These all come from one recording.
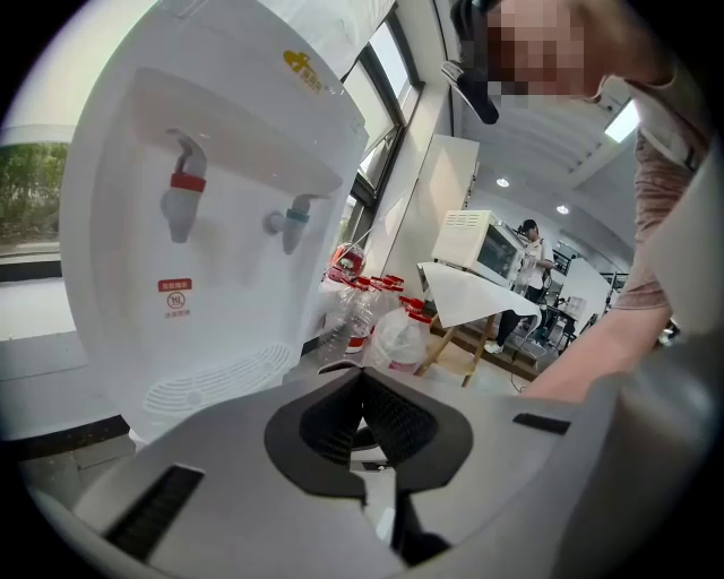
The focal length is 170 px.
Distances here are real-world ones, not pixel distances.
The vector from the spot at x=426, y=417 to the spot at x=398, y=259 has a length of 55.3 inches.
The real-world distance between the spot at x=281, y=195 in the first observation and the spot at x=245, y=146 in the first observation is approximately 3.0 inches.
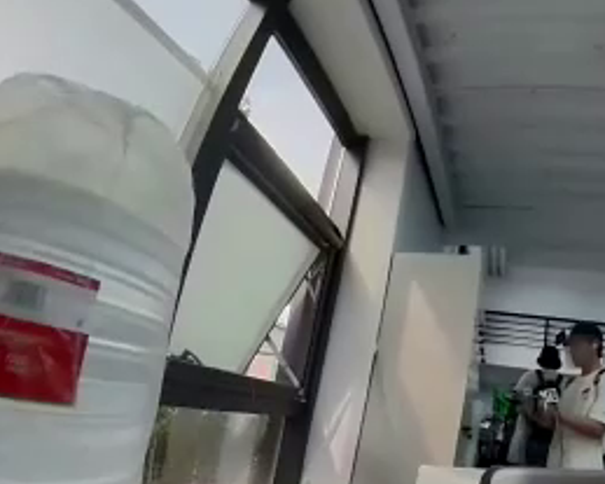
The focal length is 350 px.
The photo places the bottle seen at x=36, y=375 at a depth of 8.3 inches.
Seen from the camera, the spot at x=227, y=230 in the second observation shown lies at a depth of 51.5 inches.
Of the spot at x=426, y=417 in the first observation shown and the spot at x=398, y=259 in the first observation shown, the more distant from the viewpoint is the spot at x=398, y=259 in the first observation shown.
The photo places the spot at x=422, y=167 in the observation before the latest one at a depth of 49.3 inches.
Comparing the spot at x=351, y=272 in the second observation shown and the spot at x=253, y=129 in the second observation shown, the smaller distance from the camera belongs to the spot at x=253, y=129 in the second observation shown.
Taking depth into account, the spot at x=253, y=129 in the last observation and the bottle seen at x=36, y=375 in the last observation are 46.7 inches apart.
